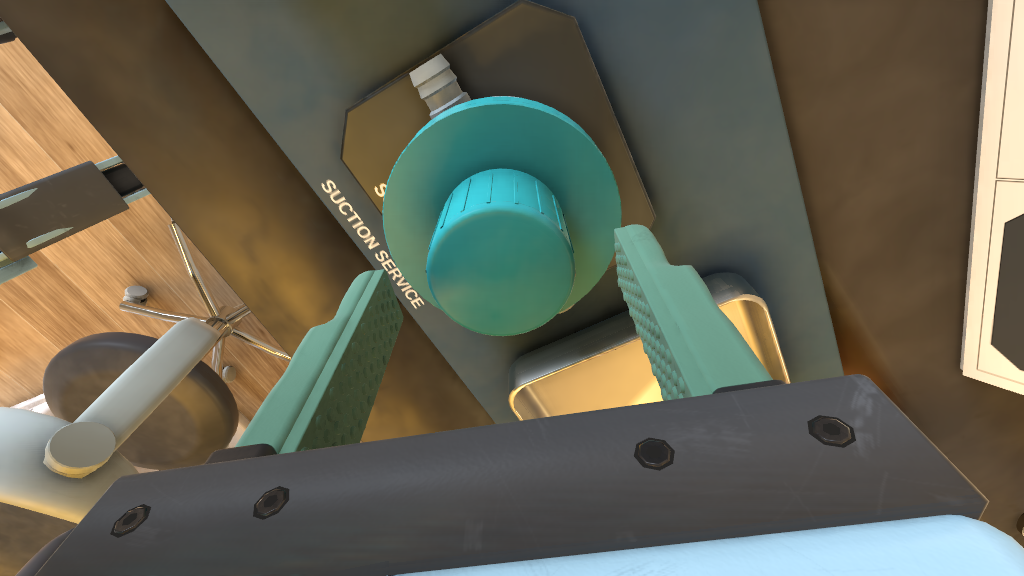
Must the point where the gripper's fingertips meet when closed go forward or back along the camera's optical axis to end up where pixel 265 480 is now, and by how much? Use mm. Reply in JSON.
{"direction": "back", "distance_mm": 87}

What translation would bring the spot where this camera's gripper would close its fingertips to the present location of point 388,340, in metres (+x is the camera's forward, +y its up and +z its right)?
(-0.009, -0.020, -0.035)

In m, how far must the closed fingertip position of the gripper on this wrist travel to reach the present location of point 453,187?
0.044

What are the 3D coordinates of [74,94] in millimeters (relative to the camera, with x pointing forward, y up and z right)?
(221, 92, -207)

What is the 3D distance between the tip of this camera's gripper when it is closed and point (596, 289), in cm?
12.6

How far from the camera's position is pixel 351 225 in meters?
0.247

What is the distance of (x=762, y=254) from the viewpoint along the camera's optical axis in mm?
257

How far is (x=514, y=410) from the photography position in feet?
0.901

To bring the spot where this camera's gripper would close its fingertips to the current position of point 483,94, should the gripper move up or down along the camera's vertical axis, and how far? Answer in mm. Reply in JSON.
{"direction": "up", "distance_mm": 79}

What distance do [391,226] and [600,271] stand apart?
0.086 m

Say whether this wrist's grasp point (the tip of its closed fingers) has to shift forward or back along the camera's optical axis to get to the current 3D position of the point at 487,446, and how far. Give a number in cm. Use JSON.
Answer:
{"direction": "back", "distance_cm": 8.9}

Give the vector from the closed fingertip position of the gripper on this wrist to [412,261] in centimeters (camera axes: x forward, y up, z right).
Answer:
(3.7, 0.7, -3.7)

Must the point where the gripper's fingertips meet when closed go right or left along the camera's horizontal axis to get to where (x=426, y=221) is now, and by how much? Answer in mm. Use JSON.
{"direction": "left", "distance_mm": 30}

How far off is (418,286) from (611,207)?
85mm

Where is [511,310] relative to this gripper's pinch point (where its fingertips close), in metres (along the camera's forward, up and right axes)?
(0.003, -0.012, 0.003)

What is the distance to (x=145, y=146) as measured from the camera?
0.234 meters

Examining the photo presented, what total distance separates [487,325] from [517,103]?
77 millimetres

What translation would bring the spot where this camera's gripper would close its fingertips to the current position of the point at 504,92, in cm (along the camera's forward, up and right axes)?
(4.9, 8.0, 0.0)

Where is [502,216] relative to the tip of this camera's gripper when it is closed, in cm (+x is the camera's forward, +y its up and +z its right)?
(-1.4, 1.7, 0.0)

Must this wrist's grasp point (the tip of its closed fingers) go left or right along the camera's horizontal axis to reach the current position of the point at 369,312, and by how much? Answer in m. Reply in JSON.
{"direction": "left", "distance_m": 0.038}
